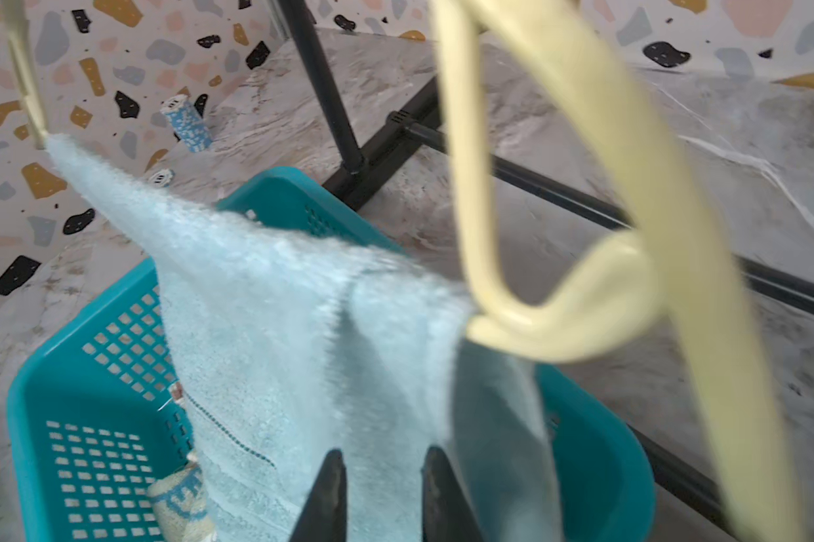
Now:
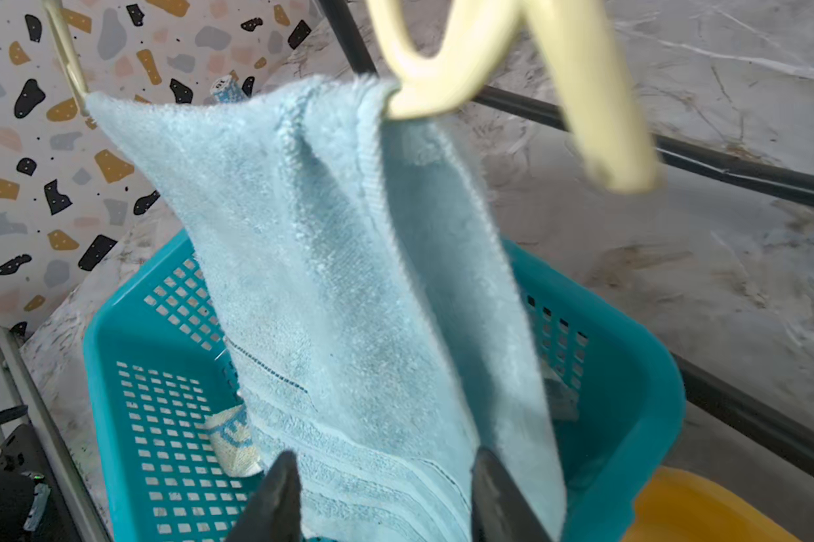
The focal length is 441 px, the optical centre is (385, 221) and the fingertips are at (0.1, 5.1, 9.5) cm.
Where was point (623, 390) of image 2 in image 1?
[597, 478]
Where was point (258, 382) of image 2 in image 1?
[221, 451]
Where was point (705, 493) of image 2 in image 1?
out of view
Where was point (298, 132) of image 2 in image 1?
[342, 309]
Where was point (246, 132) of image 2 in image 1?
[270, 276]
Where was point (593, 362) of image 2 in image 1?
[565, 443]
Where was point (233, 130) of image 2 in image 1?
[251, 265]
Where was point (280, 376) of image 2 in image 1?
[245, 447]
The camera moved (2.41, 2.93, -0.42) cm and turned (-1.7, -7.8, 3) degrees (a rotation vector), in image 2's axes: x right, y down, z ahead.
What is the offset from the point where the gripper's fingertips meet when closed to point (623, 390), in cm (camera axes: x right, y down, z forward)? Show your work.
Match in image 1: (597, 478)
Lens distortion: small, but non-square pixels can throw off triangulation
Depth by eye: about 20.9 cm
Right of the camera: about 11.3 cm
Down from the camera: about 7.5 cm
From the fingertips = (right, down, depth) - fingertips = (11.3, 7.5, 20.9) - (0.1, 5.1, 9.5) = (11.2, 2.4, 11.4) cm
Between the fingers? no
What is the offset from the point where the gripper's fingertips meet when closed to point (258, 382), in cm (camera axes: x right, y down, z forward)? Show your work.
Match in image 1: (221, 451)
Lens distortion: small
Without the rotation = (221, 451) rotated by (1.7, 7.8, -3) degrees = (299, 433)
Shift in y = 433 - 382 = 51 px
Pixels from centre = 433 - 221 = 212 px
Depth = (focal length * move down - pixels from centre * move ahead) / shift = (441 * 2.93 - 212 * (-0.42)) / 51 = (1292.13 - (-89.04)) / 51 = 1381.17 / 51 = 27.1 cm
Right of the camera: about -7.8 cm
Down from the camera: about 9.2 cm
From the fingertips = (right, down, depth) - fingertips = (-7.8, 9.2, 27.1) - (0.1, 5.1, 9.5) = (-7.9, 4.1, 17.6) cm
Between the fingers? no
